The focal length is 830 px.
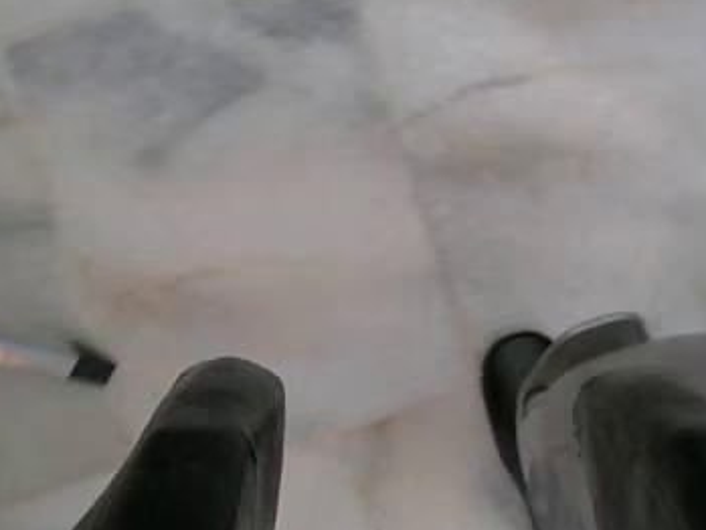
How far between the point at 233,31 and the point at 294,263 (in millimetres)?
180

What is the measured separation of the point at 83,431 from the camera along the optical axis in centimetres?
65.1

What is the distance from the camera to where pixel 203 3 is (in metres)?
0.642

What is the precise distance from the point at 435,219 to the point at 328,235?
0.082m

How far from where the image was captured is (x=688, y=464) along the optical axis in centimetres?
7.1

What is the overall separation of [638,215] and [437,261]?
0.152 metres

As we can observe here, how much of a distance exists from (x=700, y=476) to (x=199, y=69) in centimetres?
61.4

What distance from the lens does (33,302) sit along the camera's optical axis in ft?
2.155

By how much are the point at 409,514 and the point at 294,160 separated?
0.285 meters

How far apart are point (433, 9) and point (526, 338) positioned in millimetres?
254

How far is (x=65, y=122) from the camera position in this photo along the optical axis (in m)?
0.654

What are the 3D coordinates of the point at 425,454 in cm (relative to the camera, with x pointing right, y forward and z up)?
(5.6, 62.0, -14.6)

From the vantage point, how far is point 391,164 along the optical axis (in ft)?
2.062

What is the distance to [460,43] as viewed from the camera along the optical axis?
0.624 meters

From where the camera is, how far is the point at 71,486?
65.2cm

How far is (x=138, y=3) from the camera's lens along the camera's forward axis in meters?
0.646

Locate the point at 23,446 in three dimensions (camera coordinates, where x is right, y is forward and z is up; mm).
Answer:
(-265, 657, -147)

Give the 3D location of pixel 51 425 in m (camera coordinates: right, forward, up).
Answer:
(-0.241, 0.654, -0.130)
